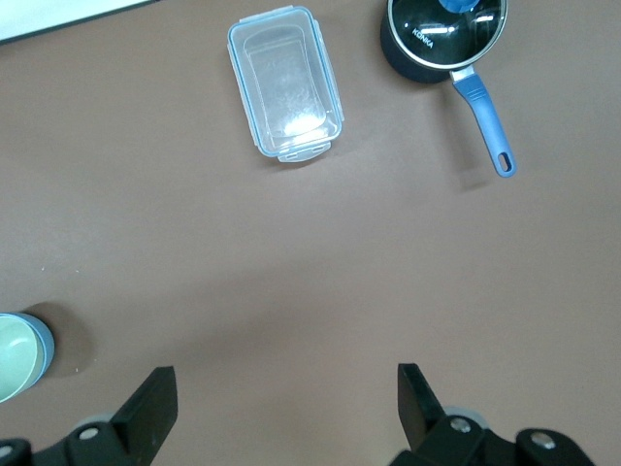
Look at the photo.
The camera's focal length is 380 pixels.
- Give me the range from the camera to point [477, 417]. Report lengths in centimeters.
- 65.2 centimeters
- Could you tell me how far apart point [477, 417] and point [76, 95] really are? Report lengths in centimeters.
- 87.6 centimeters
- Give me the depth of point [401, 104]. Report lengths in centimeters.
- 61.9 centimeters
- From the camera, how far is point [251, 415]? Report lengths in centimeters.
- 65.8 centimeters
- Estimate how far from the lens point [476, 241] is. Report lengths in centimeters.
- 63.5 centimeters
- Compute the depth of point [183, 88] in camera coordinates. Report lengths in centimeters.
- 61.5 centimeters
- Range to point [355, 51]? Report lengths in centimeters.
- 61.4 centimeters
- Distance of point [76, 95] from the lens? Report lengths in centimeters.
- 61.5 centimeters
